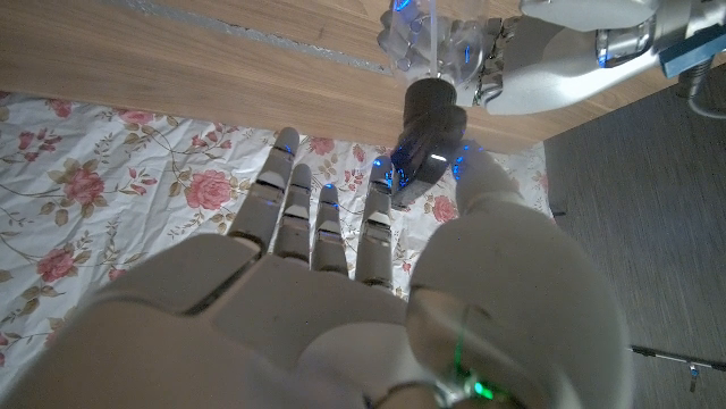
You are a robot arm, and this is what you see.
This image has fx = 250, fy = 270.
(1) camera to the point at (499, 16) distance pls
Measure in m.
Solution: about 0.346 metres
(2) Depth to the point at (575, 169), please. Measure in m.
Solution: about 1.703 metres
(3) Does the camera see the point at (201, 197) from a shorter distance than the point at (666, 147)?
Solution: yes
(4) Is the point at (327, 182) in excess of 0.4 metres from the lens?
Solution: yes
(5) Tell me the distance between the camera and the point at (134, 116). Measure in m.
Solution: about 0.499 metres
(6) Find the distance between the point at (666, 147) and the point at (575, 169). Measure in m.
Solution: about 0.407 metres
